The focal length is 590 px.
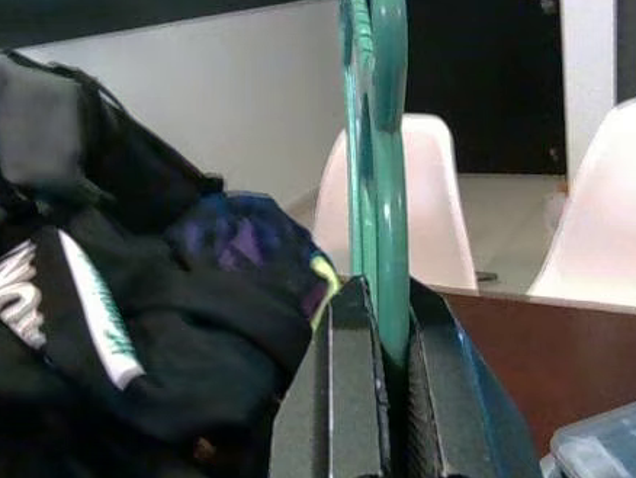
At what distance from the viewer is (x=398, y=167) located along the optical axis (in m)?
0.087

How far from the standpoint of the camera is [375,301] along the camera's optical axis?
9.1 cm

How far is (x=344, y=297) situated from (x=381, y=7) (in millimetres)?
42

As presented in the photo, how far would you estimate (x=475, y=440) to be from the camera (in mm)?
68

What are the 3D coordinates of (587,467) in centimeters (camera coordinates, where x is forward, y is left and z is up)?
(38.2, -17.4, -14.7)

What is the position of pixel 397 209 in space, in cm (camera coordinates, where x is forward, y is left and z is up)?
(8.6, -1.1, 0.4)

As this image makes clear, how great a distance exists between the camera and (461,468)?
0.065 meters

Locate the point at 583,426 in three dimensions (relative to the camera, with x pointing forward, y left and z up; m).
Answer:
(0.400, -0.179, -0.126)

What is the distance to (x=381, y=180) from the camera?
0.087 meters

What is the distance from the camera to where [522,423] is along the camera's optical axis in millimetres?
75

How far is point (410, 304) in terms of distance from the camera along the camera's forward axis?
87 millimetres

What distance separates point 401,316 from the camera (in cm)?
8.4

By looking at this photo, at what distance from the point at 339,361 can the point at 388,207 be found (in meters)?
0.023

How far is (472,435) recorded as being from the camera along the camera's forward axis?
0.069 metres

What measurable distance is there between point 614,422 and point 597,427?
0.044ft
